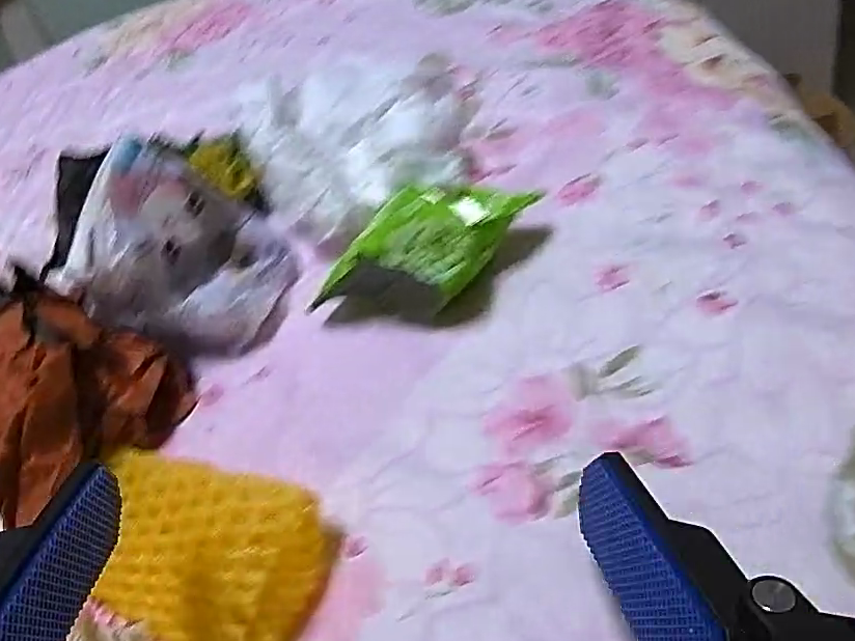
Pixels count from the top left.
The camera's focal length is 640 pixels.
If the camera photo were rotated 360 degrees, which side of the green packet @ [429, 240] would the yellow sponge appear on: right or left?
left
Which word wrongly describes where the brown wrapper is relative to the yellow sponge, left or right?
right
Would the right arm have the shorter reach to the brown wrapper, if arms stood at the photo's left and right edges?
no
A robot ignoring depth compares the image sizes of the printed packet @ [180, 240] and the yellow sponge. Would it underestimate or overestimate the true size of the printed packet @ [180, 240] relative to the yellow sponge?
underestimate
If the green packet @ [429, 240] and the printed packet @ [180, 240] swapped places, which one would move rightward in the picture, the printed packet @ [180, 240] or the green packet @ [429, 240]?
the printed packet
